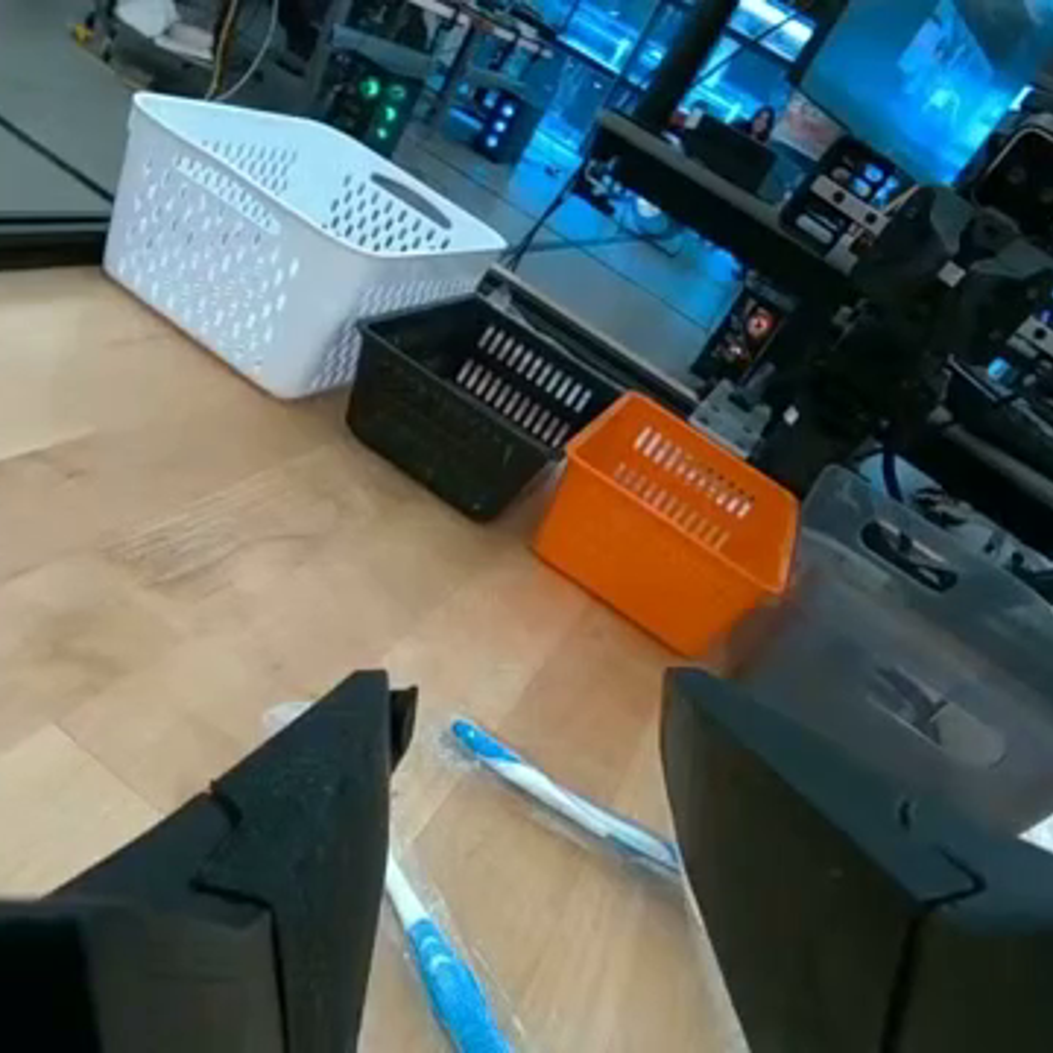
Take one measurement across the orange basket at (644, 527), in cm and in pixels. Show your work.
Physical size ≈ 10.5 cm
Edge pixels: (567, 458), (772, 599)
Apparent size = √((772 − 567)² + (599 − 458)²) = 249 px
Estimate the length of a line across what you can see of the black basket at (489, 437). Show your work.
Physical size ≈ 10.4 cm
Edge pixels: (360, 329), (555, 459)
Apparent size = √((555 − 360)² + (459 − 329)²) = 234 px
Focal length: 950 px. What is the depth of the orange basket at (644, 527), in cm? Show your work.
Distance from the camera = focal length × physical size ÷ apparent size = 950 × 10.5 ÷ 249 = 40.1 cm
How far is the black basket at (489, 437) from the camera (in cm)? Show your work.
Distance from the camera = focal length × physical size ÷ apparent size = 950 × 10.4 ÷ 234 = 42.2 cm
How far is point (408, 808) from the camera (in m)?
0.281
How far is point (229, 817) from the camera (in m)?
0.070
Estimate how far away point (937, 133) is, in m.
1.027
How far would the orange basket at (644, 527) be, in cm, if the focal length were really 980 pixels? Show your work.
Distance from the camera = focal length × physical size ÷ apparent size = 980 × 10.5 ÷ 249 = 41.3 cm
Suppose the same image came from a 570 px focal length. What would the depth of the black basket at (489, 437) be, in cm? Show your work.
Distance from the camera = focal length × physical size ÷ apparent size = 570 × 10.4 ÷ 234 = 25.3 cm
